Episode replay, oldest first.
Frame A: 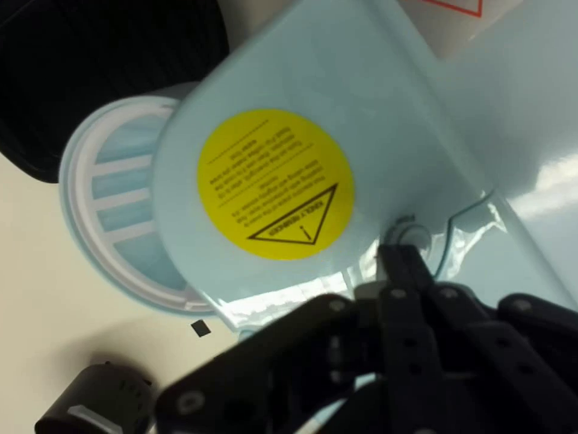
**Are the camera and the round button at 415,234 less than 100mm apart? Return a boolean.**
False

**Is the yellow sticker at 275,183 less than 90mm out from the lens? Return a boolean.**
False

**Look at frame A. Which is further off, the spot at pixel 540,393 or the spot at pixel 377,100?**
The spot at pixel 377,100.

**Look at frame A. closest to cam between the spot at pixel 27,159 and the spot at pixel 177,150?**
The spot at pixel 177,150.

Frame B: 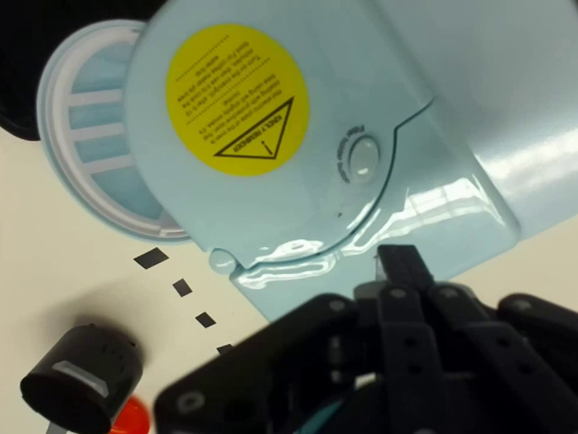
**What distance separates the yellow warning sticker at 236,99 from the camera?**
193mm.

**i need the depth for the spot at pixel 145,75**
198mm.

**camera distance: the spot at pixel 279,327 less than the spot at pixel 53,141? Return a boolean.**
True

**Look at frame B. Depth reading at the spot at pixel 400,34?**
171mm.

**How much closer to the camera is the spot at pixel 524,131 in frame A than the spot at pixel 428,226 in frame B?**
50mm.

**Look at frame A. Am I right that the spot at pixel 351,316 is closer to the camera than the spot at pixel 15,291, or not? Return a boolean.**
True

